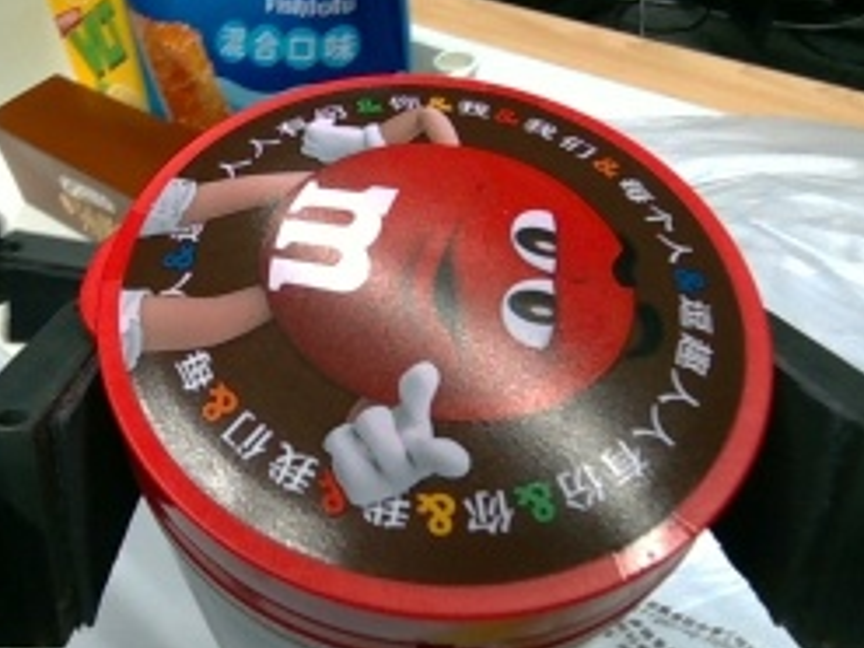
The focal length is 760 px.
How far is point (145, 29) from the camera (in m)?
0.32
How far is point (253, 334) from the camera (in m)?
0.07
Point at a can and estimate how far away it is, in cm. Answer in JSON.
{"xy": [421, 345], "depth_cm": 7.4}
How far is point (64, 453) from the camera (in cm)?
7.1
